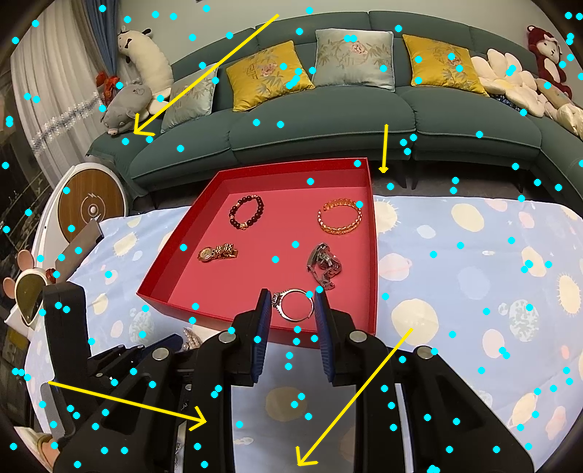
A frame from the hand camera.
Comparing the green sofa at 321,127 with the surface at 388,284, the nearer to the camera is the surface at 388,284.
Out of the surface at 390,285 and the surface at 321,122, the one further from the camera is the surface at 321,122.
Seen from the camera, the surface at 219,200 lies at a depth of 0.355 metres.
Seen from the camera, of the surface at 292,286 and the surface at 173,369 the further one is the surface at 292,286.
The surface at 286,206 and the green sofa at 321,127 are 0.510 metres apart.
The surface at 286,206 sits 0.323 metres from the camera.
